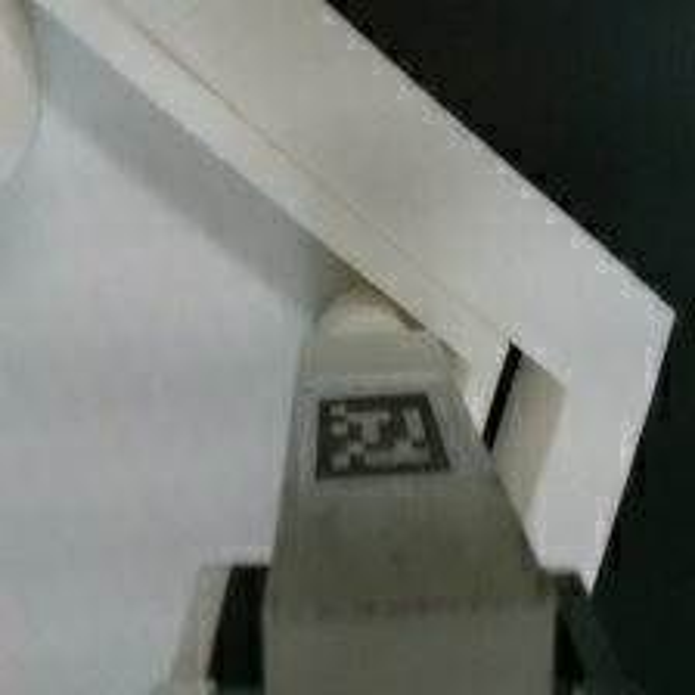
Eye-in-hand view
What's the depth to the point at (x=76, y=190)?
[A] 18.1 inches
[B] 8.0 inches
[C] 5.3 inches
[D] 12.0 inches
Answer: [C]
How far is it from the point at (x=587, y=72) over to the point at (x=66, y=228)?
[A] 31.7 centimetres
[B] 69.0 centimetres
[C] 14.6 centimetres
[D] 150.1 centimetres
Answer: [C]
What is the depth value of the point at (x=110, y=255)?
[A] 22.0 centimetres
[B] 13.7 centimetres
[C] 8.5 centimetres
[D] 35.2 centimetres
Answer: [B]
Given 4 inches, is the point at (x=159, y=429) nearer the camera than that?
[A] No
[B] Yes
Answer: [A]
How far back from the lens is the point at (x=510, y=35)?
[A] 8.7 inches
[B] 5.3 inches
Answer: [B]
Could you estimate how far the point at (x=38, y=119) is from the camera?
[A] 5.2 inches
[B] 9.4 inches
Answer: [A]
